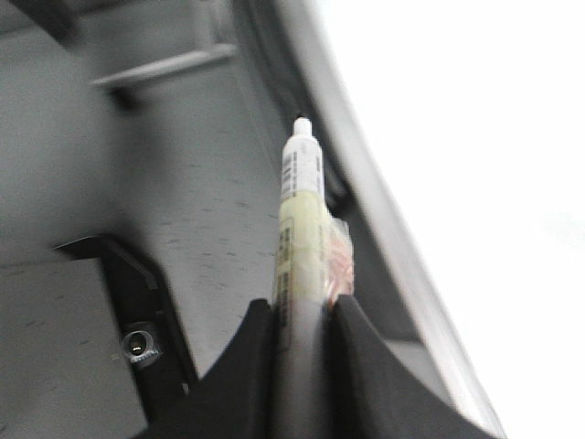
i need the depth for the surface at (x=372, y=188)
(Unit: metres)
0.276 metres.
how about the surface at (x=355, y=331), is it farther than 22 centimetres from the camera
Nope.
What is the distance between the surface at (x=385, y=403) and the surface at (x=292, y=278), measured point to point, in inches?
2.0 inches.
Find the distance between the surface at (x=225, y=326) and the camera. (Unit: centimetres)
103.9 centimetres.
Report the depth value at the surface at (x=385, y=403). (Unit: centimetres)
6.9 centimetres.
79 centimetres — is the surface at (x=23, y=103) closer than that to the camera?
Nope.
